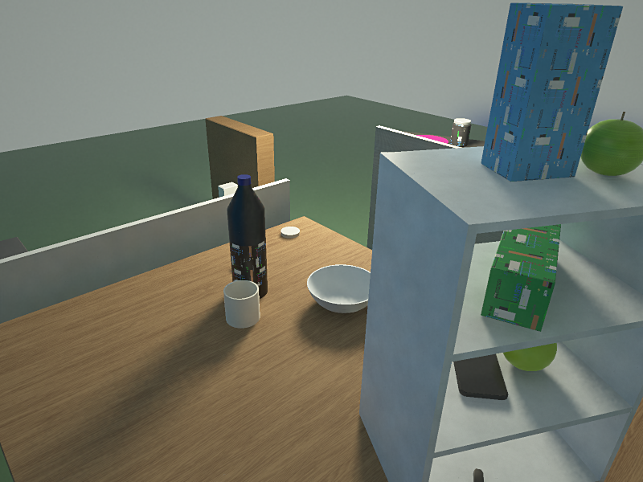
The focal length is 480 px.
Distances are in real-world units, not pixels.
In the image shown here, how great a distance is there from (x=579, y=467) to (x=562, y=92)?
2.003 feet

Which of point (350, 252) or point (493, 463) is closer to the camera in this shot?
point (493, 463)

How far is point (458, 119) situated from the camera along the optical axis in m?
2.392

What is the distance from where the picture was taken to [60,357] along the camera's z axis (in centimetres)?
99.7

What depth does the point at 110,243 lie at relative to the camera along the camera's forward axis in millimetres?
1297

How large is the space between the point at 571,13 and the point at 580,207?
19.7 centimetres

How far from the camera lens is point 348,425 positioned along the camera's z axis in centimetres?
85.6

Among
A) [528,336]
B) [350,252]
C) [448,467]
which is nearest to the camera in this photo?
[528,336]

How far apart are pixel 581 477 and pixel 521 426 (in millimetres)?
223

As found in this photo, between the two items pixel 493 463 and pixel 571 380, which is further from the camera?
pixel 493 463

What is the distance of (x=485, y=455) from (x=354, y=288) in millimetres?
525

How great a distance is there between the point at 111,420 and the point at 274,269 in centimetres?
58.4

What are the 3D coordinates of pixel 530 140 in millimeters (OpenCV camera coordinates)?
(236, -114, 539)

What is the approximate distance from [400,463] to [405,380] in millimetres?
145

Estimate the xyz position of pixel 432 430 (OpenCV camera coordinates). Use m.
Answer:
(0.136, 0.233, 0.585)

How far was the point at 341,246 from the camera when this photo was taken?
4.772ft

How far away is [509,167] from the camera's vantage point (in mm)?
559

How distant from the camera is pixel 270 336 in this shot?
3.515 ft

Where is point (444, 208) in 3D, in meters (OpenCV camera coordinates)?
(0.127, -0.034, 0.495)

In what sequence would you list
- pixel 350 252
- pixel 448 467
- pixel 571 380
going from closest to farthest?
pixel 571 380
pixel 448 467
pixel 350 252

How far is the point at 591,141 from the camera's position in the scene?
566mm

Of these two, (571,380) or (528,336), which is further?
(571,380)

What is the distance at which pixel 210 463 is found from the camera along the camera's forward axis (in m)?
0.783
